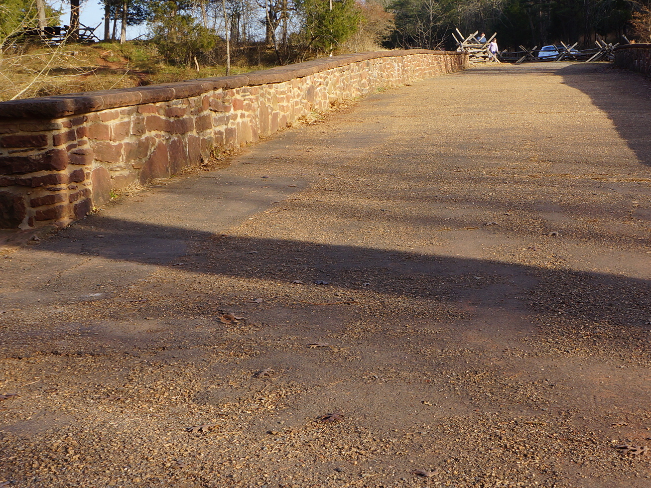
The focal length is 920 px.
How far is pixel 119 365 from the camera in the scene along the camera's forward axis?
3983 millimetres

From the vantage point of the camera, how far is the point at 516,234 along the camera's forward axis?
19.8 feet

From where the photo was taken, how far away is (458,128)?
11846mm

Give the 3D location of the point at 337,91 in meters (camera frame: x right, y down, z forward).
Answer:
(0.21, -2.55, 15.35)

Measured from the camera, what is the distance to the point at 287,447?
10.1 feet

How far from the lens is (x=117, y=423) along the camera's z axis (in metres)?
3.35

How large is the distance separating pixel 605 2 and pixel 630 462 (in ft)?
172

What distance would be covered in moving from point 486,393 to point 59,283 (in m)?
2.86

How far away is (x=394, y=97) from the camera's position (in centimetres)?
1736

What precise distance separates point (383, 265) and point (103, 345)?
179cm

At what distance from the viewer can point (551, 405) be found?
3.29 m

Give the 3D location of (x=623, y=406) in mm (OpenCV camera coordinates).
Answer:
(1066, 582, 3240)

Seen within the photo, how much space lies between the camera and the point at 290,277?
5.28 metres

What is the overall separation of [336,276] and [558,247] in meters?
1.44

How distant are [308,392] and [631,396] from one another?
1.21 m

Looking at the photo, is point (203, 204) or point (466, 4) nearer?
point (203, 204)

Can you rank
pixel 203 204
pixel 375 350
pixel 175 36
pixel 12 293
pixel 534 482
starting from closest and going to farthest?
pixel 534 482
pixel 375 350
pixel 12 293
pixel 203 204
pixel 175 36

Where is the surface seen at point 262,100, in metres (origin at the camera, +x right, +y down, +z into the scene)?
(-0.74, -1.73, 11.14)

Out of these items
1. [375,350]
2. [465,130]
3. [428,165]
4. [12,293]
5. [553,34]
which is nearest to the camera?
[375,350]

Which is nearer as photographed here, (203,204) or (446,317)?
(446,317)

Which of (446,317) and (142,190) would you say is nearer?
(446,317)

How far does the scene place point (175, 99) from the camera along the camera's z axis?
8638mm

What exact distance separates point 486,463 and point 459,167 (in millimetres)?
6062
